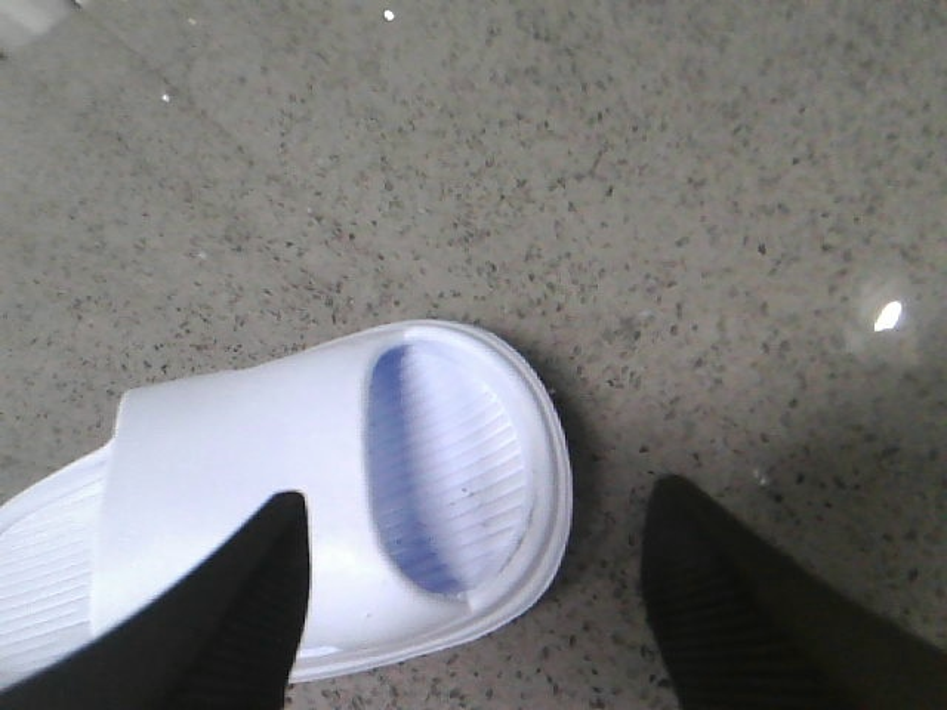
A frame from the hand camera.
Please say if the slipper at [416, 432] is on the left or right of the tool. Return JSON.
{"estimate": "left"}
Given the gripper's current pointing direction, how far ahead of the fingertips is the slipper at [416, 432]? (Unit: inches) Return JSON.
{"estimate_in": 3.7}
